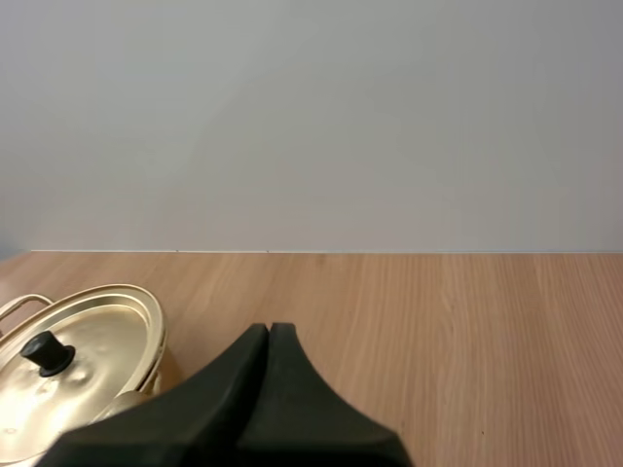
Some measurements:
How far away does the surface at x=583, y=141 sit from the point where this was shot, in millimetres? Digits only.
290
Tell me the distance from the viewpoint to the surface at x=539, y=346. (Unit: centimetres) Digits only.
29
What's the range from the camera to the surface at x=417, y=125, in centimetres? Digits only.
32
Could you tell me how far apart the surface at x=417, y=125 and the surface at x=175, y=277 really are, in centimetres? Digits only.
33
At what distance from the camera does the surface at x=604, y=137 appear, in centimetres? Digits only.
28
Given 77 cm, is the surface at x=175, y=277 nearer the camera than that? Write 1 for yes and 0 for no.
1
